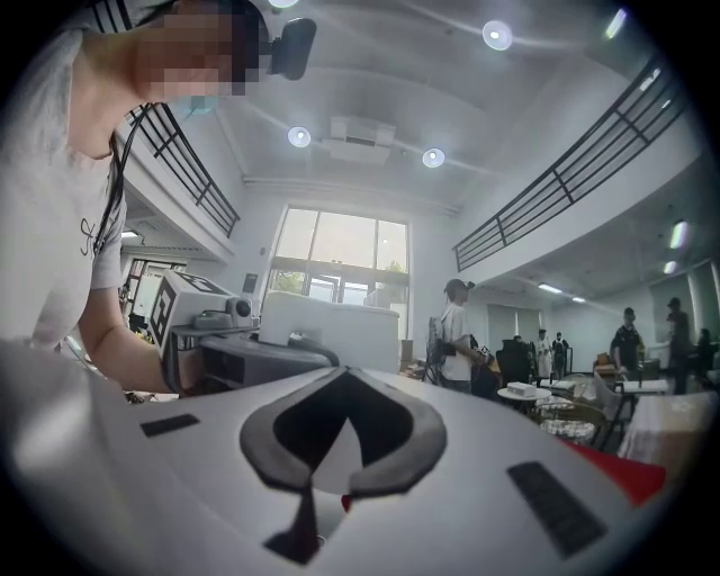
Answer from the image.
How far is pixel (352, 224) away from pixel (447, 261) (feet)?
Around 10.1 feet

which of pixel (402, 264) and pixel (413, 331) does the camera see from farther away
Pixel (402, 264)

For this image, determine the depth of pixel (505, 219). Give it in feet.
Around 10.0 feet

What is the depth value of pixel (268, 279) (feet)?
Around 13.4 feet

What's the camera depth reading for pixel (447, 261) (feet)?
Around 15.7 feet

